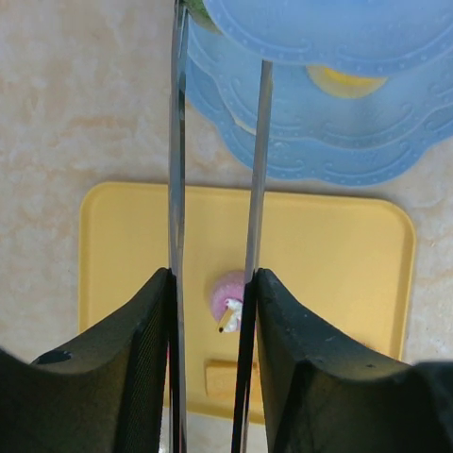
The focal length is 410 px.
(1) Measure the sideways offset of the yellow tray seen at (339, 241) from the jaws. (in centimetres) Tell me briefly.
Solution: Maybe 10.9 cm right.
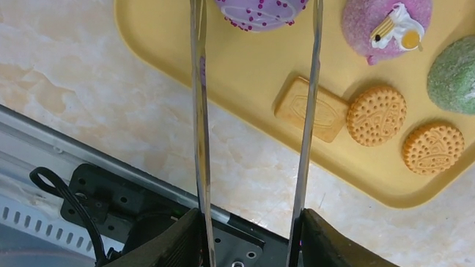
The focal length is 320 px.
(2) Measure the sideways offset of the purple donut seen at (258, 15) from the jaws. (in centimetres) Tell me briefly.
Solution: Maybe 0.4 cm right.
